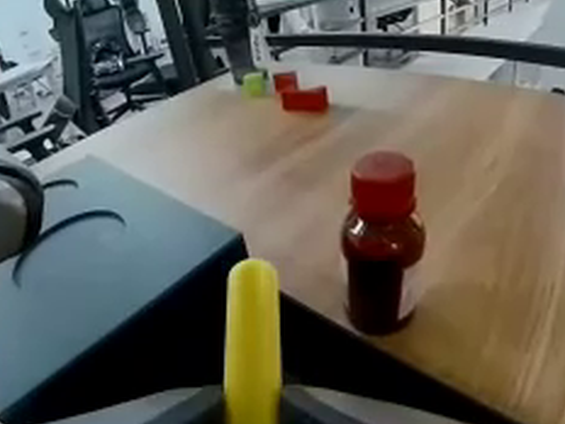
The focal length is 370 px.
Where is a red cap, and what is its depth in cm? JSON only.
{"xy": [383, 176], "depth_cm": 15.9}
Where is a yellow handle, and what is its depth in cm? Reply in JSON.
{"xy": [254, 376], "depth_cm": 11.1}
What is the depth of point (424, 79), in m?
0.540
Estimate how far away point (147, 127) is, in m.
0.613
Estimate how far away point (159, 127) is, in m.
0.600
